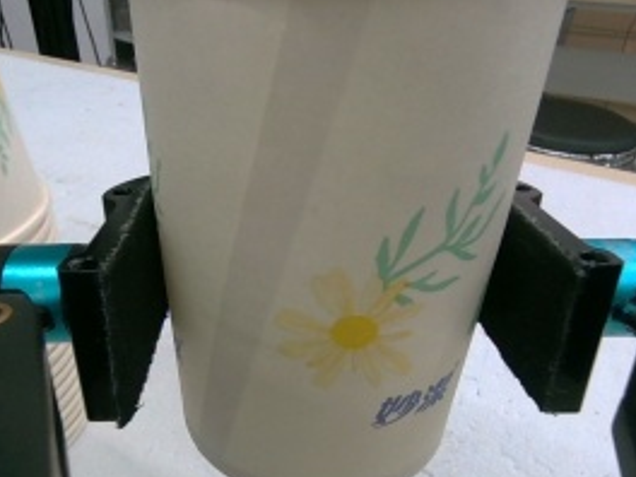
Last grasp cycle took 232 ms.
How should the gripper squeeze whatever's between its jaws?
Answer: Gently, thin paper walls can crush.
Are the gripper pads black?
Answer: Yes, both are.
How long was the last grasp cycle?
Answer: 232 ms
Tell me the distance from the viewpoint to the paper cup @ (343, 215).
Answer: approx. 2.5 inches
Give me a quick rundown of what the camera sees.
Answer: A pale paper cup with a yellow flower and green leaf print sits between two black gripper pads. It's over a white tabletop, with what looks like a stack of similar cups partly in view at the left. A dark round object is in the background at the right.
